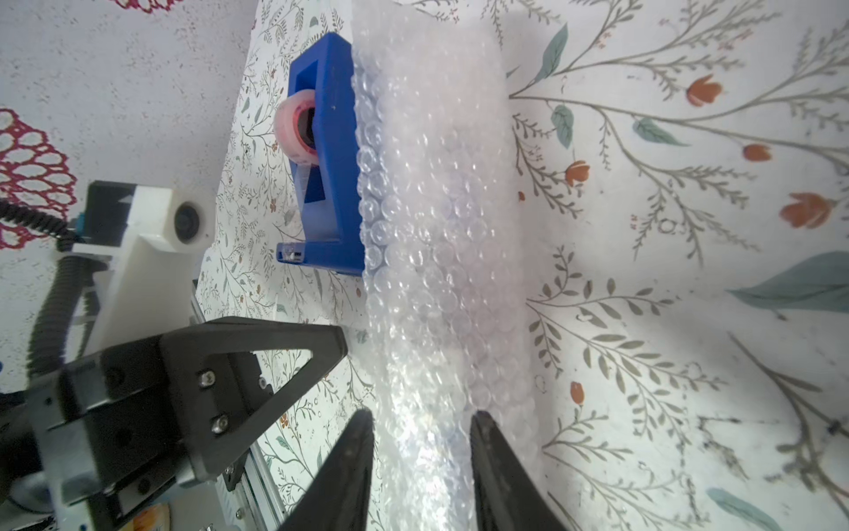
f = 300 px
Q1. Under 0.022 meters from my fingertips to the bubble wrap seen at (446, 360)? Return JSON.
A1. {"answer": false}

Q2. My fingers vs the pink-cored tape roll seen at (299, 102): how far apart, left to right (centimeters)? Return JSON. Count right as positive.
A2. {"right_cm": -8.3}

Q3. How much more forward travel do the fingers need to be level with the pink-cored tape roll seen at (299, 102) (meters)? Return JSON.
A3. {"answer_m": 0.157}

